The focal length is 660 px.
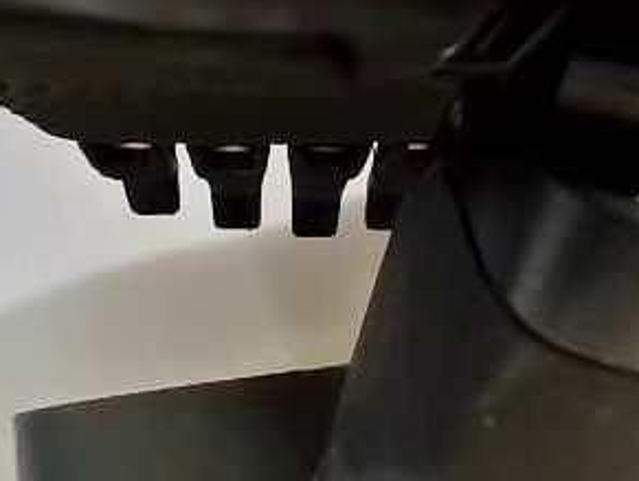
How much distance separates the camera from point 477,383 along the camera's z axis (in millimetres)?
65

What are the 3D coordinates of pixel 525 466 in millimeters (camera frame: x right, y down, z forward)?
(20, 23, 66)

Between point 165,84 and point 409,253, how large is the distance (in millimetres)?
30

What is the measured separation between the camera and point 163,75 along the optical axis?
0.199 feet

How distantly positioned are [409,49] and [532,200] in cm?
1.7

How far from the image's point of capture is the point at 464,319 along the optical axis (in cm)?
6.6

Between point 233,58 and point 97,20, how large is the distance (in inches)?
0.45

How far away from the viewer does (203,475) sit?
0.327 ft

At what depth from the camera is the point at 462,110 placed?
0.214 ft

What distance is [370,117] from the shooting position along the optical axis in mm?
74

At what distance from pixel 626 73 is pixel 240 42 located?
3.2 centimetres

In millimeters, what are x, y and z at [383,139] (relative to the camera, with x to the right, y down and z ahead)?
(8, -12, 84)

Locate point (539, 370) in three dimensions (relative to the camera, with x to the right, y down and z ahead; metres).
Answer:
(0.020, 0.013, 0.063)

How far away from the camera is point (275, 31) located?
0.184ft

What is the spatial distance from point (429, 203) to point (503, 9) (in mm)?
20

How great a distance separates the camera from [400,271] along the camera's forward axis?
0.235 ft

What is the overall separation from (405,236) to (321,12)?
2.6 cm

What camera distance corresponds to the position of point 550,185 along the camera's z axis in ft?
0.192
